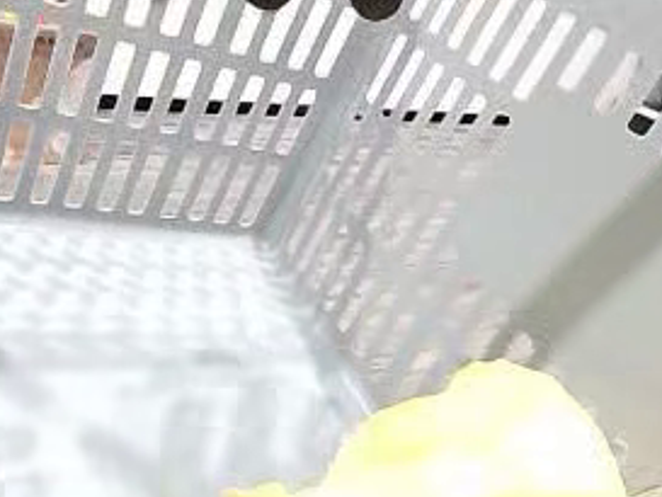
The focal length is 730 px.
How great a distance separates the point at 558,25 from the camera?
0.884 ft

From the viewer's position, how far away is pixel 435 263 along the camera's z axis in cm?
31.2

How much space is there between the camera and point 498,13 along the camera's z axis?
11.38 inches

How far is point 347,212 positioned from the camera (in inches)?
13.94

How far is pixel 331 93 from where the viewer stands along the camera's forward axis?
362 mm

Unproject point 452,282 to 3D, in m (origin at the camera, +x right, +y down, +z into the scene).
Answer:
(0.050, 0.013, 0.305)

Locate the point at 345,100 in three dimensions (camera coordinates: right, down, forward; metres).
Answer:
(0.007, -0.073, 0.356)

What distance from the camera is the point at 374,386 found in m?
0.34

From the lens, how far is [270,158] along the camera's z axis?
0.38m

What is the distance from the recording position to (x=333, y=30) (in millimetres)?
346

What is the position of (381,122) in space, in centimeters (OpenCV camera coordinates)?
(2.4, -5.9, 33.6)

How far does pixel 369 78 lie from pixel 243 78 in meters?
0.06

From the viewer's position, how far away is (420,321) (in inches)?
12.50

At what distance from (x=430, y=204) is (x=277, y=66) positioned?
103 mm

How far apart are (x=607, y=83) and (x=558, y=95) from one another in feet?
0.06
